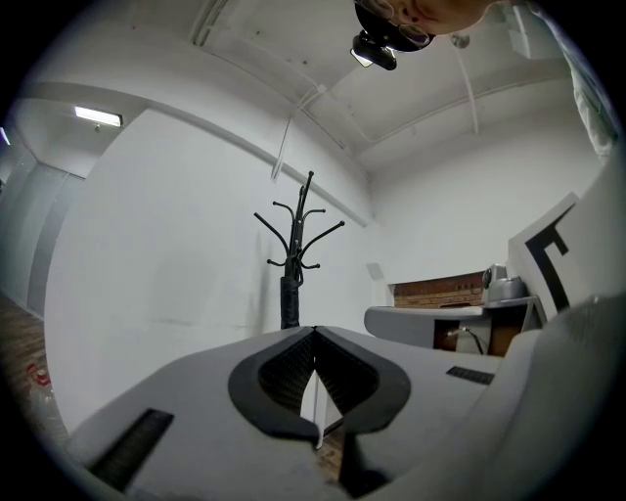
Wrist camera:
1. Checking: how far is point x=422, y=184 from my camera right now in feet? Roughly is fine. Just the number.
5
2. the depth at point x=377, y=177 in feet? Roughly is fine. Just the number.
7
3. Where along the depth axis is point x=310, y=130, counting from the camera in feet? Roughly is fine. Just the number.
5
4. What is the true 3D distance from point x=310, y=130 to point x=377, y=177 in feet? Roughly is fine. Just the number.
4
